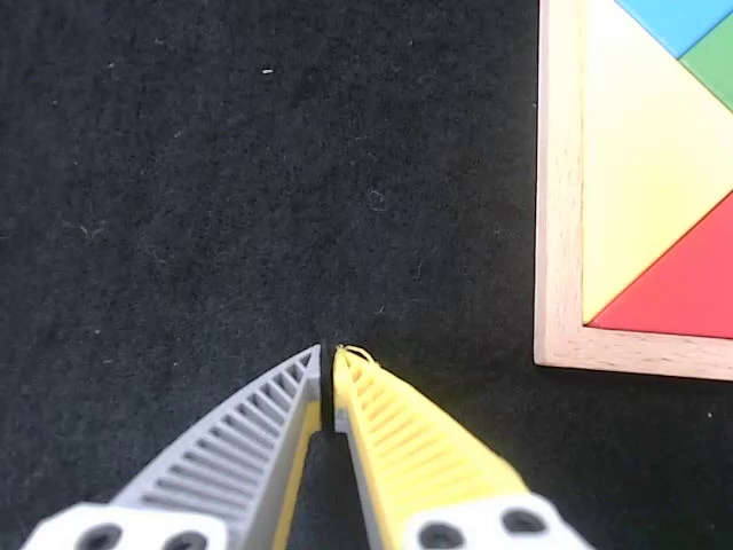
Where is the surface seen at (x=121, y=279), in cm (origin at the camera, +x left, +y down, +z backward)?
(6.6, 0.3, -14.8)

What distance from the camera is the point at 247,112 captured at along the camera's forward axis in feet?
0.495

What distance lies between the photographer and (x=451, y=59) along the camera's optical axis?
149 millimetres

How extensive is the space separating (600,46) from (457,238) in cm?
6.5

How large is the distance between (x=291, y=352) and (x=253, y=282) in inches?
0.87

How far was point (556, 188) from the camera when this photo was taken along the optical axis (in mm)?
139

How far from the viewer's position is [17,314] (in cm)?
14.9

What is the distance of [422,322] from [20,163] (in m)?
0.127

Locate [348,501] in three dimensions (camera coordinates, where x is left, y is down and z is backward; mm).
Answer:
(1, 60, -136)

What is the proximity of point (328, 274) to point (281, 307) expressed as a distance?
1.6 cm

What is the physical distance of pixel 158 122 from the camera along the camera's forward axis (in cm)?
15.3

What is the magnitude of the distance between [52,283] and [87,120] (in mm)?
49

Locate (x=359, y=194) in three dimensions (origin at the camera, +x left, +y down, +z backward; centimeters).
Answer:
(-0.1, -2.1, -14.6)

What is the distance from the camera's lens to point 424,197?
0.475ft

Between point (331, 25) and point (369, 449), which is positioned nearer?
point (369, 449)

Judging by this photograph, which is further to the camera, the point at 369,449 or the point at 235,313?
the point at 235,313

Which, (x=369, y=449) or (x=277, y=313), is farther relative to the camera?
(x=277, y=313)

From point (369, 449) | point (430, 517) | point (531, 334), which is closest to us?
point (430, 517)

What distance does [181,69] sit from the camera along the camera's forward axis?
0.505 feet

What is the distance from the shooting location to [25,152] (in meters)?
0.156

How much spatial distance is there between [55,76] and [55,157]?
0.025m

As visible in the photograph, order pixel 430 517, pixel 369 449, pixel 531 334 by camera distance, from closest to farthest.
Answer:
pixel 430 517
pixel 369 449
pixel 531 334

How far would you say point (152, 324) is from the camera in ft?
0.479
